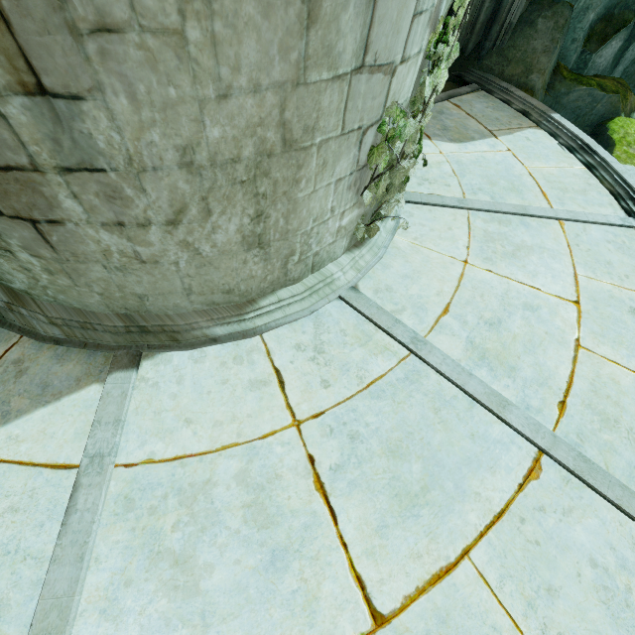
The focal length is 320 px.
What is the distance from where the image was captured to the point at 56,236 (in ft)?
7.27

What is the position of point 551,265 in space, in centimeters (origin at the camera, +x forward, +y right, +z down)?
(427, 314, -70)

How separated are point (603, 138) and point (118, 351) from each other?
35.5 feet

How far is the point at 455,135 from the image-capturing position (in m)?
6.03

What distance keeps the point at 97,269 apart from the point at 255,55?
1.93m

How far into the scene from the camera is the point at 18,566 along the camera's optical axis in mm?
2123

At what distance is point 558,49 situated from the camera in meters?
7.02

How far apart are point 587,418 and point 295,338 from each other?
298 cm

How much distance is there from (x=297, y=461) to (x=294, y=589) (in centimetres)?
81

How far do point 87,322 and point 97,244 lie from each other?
3.43 ft

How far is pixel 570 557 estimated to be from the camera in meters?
2.46

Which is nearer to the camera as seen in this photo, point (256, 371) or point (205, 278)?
point (205, 278)

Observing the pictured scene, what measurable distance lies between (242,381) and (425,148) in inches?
205

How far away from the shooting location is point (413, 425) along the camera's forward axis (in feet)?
9.52

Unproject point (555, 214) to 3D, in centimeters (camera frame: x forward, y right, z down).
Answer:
(486, 364, -157)

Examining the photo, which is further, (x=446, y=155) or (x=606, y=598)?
(x=446, y=155)

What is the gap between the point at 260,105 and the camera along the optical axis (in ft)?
6.08

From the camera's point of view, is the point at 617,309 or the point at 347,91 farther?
the point at 617,309

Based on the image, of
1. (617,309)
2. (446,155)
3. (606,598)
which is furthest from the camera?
(446,155)

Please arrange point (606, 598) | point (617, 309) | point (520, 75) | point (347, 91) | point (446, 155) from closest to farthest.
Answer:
point (347, 91), point (606, 598), point (617, 309), point (446, 155), point (520, 75)

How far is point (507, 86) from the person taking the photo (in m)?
7.12

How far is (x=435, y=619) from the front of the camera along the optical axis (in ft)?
7.14

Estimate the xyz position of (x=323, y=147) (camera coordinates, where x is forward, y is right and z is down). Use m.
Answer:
(2.32, 0.05, -1.24)
